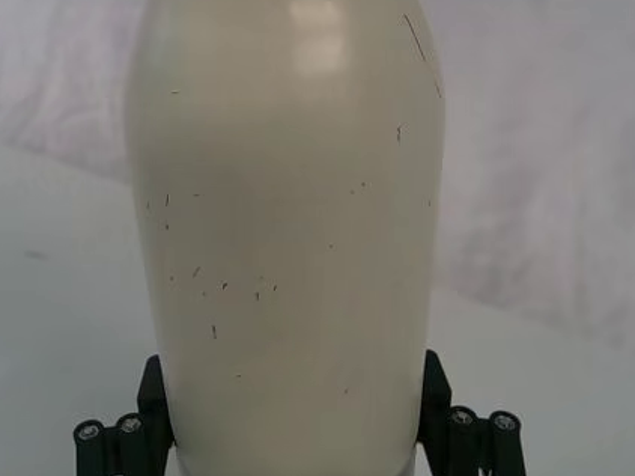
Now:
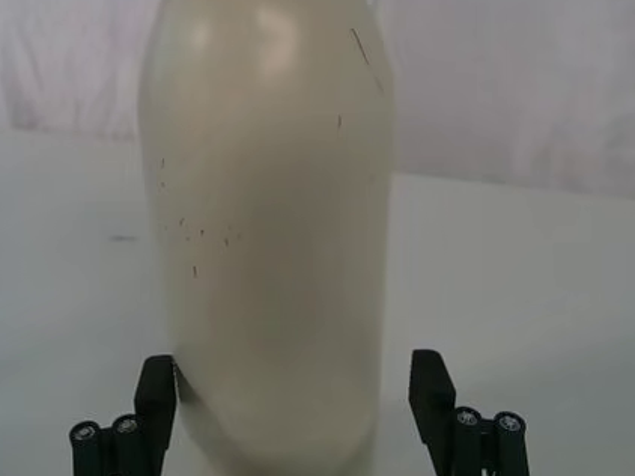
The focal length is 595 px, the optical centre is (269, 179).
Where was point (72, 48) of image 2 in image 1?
[5, 52]
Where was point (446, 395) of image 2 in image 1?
on the gripper
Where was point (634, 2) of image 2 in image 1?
[504, 144]
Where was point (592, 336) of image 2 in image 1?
hidden
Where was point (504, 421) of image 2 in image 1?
on the gripper
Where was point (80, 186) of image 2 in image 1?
out of view
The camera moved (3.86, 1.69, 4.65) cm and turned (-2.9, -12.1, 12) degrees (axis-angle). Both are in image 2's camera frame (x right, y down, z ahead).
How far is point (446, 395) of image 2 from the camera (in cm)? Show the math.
Match in image 1: it moves with the camera, so can't triangulate
Depth by eye ≈ 15.1 cm
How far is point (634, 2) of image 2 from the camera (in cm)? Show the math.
Match in image 1: (504, 144)
Lens distortion: small
With the camera's turn undone = (504, 144) rotated by (2.9, 12.1, -12) degrees = (648, 40)
Disparity in y = 40 - 2 = 38 px
Pixels from centre = 40 - 179 = -139 px
Depth = (focal length * move down - pixels from centre * move ahead) / disparity = (595 * 1.69 - (-139) * 4.65) / 38 = (1005.55 - (-646.35)) / 38 = 1651.9 / 38 = 43.5 cm
